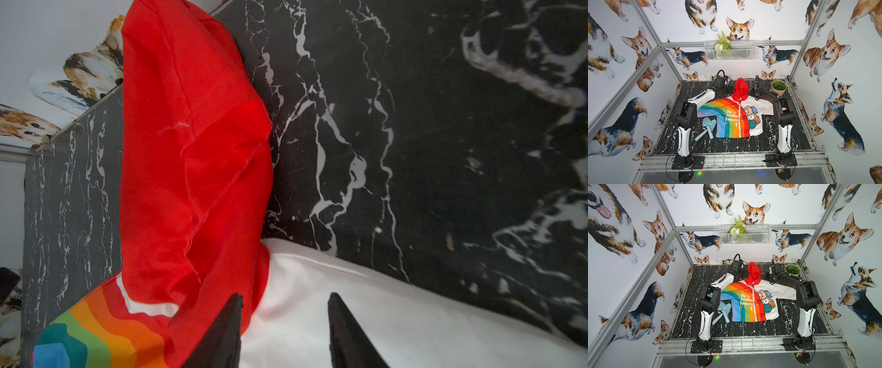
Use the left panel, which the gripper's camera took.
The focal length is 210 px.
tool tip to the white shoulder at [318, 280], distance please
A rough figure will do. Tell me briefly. Distance from the claw tips to the white shoulder at [318, 280] is estimated at 2 inches.
